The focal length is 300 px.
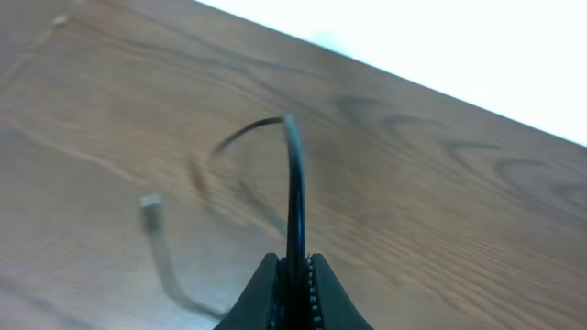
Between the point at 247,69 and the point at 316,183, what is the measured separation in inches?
9.40

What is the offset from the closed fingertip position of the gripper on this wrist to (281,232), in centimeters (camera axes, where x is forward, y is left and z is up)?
(34.8, 2.1, -6.6)

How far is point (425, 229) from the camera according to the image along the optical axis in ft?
1.517

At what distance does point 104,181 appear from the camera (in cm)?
44.6

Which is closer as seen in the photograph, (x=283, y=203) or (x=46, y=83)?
(x=283, y=203)

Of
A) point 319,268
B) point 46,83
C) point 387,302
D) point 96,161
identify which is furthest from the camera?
point 46,83

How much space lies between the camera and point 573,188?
506mm

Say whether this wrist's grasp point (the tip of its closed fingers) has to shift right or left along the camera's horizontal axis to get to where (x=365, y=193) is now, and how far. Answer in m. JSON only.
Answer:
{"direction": "right", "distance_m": 0.112}

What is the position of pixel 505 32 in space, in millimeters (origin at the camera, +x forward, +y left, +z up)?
(401, -286, 181)

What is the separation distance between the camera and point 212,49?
0.534 m

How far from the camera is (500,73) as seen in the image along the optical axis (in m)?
0.464

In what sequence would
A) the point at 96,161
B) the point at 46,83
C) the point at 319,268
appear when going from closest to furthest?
the point at 319,268 → the point at 96,161 → the point at 46,83

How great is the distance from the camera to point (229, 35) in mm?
546

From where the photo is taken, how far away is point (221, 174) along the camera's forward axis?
0.464m

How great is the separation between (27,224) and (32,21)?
335mm

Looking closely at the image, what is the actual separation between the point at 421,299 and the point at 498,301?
0.119 m

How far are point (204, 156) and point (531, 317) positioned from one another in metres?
0.546

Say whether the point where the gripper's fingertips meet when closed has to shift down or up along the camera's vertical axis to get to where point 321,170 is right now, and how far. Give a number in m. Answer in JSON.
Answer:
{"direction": "up", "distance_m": 0.025}

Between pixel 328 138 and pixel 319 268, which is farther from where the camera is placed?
pixel 328 138

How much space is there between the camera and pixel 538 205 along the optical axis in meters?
0.491

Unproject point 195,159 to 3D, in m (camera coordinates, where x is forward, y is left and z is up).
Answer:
(0.467, 0.157, 0.008)

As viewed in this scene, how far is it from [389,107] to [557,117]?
280 millimetres

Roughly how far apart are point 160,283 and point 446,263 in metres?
0.417

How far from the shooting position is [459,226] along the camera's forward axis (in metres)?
0.468

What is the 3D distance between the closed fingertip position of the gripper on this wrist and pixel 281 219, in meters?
0.358

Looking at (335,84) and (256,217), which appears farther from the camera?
(335,84)

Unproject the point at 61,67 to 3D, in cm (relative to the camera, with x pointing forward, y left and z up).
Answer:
(49.9, 39.6, 16.6)
